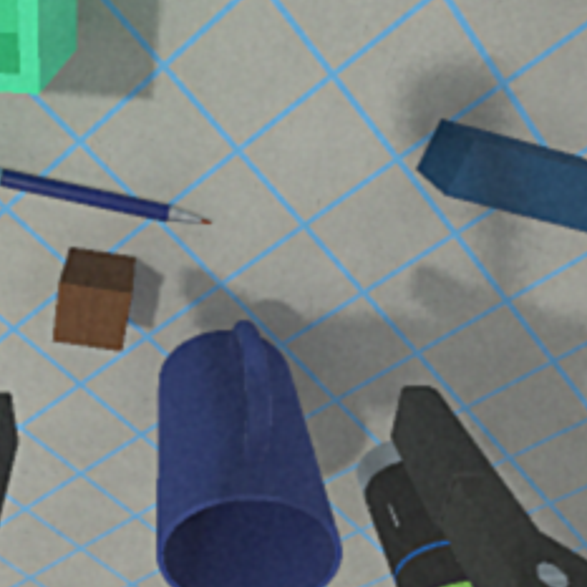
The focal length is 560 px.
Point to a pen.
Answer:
(84,195)

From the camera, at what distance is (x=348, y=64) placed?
24.6 centimetres

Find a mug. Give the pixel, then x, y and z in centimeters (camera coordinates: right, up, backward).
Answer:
(217, 467), at (-3.5, -6.8, -24.3)

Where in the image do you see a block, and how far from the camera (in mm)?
(94,298), 247 mm

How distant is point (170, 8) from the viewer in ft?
0.703

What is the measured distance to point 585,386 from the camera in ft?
1.255

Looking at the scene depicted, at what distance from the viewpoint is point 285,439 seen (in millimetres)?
266

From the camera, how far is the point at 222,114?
246 millimetres

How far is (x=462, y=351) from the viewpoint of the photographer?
35.2cm
